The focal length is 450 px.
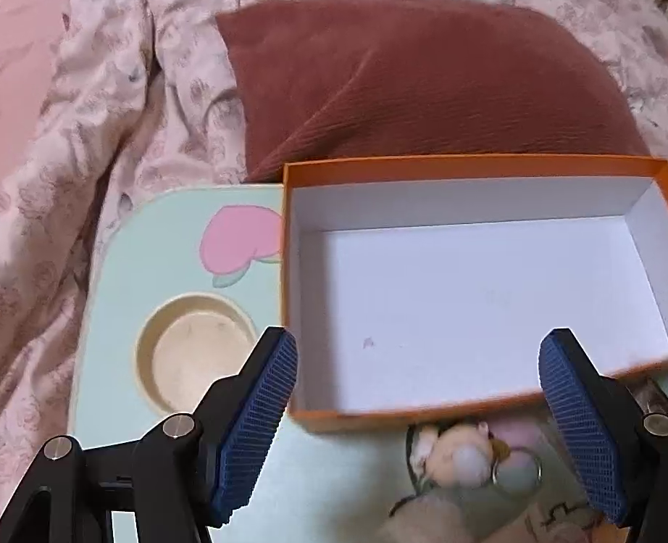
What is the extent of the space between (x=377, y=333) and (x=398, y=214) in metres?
0.071

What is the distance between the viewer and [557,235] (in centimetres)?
27.0

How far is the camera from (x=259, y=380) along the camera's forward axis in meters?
0.096

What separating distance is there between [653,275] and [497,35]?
0.206 m

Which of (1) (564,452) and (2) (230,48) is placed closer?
(1) (564,452)

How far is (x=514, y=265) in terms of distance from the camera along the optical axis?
0.860 feet

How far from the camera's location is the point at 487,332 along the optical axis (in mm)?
245

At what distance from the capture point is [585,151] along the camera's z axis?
26.9 centimetres

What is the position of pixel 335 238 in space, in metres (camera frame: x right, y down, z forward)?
(0.001, -0.020, 0.273)

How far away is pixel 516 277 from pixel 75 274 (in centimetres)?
37.8

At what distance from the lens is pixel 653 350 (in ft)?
0.758

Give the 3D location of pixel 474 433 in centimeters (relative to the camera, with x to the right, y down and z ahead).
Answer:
(6.3, 7.8, 19.3)

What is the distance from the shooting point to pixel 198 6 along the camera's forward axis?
1.644 feet

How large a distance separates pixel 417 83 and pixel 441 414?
202mm

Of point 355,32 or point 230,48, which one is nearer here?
point 355,32

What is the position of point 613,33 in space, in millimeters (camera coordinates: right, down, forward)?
(374, -324, 459)

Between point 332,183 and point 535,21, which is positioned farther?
point 535,21

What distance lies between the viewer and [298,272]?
0.247 meters

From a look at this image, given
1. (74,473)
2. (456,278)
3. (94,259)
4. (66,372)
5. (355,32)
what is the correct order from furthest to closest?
(94,259)
(66,372)
(355,32)
(456,278)
(74,473)

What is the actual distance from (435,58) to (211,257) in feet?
0.641

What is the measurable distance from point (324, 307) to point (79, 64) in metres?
0.438

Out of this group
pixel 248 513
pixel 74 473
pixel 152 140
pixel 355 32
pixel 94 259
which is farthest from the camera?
pixel 152 140

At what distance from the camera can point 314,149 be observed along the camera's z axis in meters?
0.286
